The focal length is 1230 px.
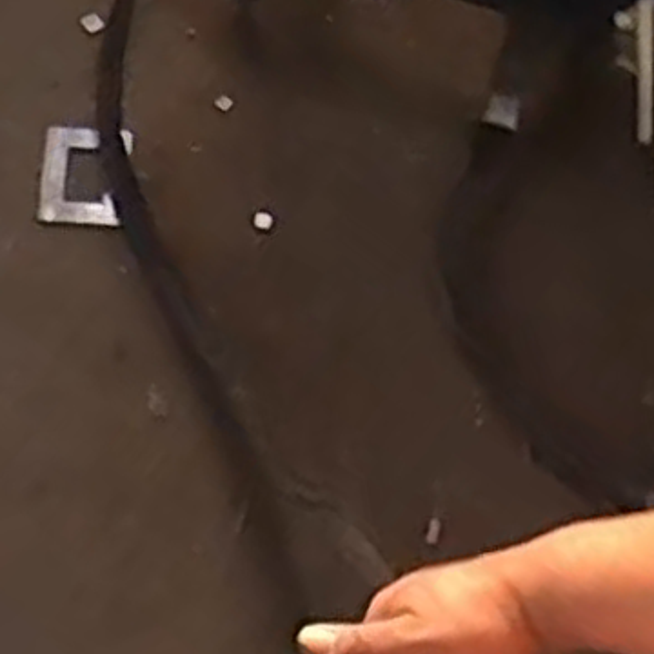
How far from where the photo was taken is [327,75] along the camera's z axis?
170.0cm

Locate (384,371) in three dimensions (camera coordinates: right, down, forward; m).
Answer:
(0.072, 0.054, 1.608)

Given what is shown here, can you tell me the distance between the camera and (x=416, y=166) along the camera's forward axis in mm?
1650

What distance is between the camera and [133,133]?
165.0 centimetres

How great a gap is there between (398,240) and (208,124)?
307mm

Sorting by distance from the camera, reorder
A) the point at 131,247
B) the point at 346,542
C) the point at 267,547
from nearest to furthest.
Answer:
the point at 346,542 → the point at 267,547 → the point at 131,247

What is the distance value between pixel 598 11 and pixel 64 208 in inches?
30.44

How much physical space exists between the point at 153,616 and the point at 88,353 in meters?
0.330

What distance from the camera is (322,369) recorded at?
159.3 centimetres

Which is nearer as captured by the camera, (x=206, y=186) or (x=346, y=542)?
(x=346, y=542)

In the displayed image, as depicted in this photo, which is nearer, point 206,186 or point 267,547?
point 267,547

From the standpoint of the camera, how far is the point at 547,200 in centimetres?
170.1

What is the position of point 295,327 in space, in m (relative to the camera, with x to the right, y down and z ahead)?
(-0.042, 0.000, 1.609)

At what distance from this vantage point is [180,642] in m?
1.439

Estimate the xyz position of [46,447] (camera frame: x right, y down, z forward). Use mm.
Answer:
(-337, 144, 1484)

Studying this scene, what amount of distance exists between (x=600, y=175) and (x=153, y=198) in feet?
2.033

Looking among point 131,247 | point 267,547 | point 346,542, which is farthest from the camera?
point 131,247

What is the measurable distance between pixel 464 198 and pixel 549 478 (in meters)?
0.376

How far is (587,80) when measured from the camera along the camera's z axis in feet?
5.696

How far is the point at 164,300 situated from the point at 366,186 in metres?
0.310

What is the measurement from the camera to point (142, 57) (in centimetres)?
167.4

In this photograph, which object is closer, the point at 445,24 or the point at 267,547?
the point at 267,547

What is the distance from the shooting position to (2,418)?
58.76 inches
